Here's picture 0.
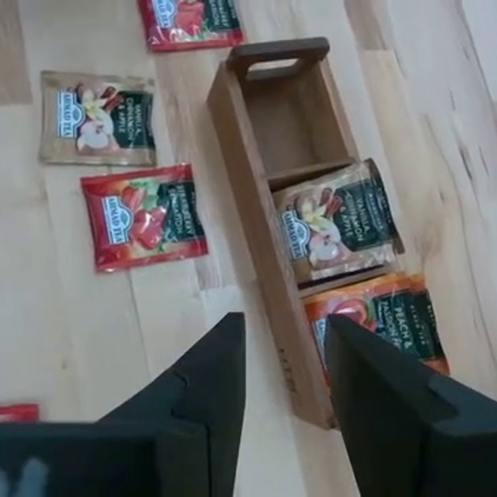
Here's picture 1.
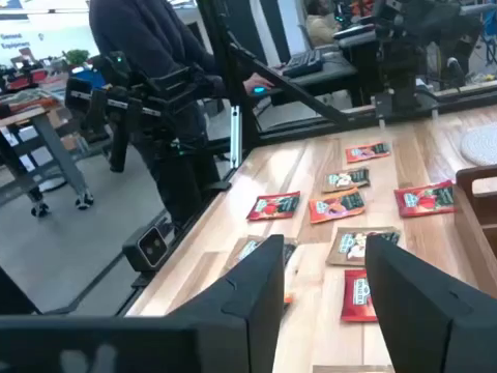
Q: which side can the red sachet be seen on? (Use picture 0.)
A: left
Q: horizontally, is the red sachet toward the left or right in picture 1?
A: right
